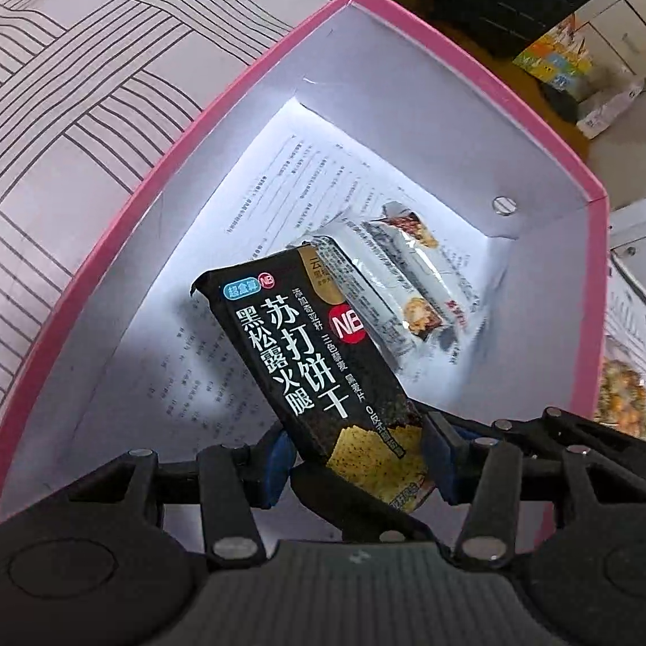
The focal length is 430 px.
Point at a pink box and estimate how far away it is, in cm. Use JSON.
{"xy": [363, 63], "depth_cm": 22.0}
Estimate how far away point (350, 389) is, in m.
0.16
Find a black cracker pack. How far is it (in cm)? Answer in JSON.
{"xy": [302, 343], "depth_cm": 15.5}
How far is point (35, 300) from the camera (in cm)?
16.2
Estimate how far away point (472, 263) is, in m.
0.31
